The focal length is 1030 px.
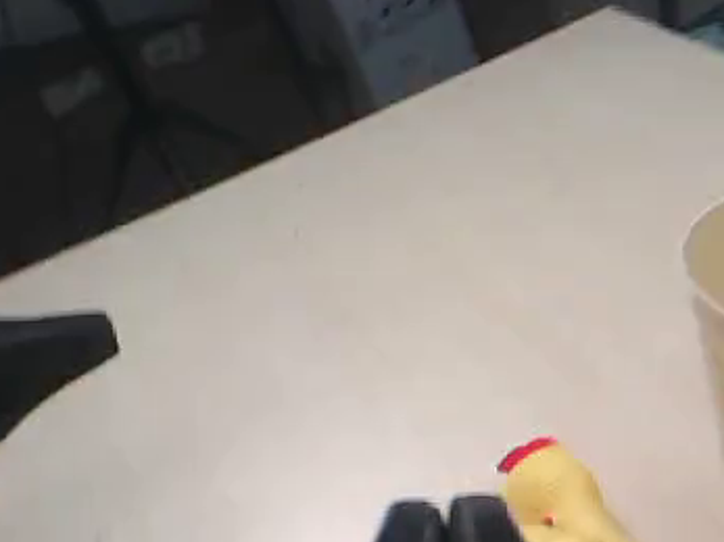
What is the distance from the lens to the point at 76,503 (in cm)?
63.8

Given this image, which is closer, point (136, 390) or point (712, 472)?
point (712, 472)

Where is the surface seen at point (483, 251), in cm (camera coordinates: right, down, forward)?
(8.7, -1.4, 73.4)

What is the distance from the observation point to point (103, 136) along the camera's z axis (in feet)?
6.079

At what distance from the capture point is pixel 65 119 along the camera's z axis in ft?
5.966

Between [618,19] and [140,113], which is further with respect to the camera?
[140,113]

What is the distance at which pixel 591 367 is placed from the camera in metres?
0.610

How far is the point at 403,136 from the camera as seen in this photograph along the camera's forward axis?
898mm

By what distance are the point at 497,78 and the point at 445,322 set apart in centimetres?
34.1

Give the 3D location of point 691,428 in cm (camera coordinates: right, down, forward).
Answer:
(18.1, 8.7, 55.3)

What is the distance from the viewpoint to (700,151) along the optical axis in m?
0.764

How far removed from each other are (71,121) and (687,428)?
1.479 metres

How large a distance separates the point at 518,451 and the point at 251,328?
282 mm

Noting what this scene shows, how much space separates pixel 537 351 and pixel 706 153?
0.239m

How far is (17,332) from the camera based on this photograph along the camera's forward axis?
50.0 cm

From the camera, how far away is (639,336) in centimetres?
62.2

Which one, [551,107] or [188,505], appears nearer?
[188,505]

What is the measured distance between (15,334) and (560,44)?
62.9cm

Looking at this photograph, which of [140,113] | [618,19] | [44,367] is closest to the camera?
[44,367]

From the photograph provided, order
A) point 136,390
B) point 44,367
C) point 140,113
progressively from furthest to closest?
point 140,113 → point 136,390 → point 44,367

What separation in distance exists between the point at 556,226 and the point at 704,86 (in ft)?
0.694

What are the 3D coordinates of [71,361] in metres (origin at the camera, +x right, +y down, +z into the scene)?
(-0.143, 0.045, 0.521)

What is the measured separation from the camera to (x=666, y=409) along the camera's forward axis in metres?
0.569
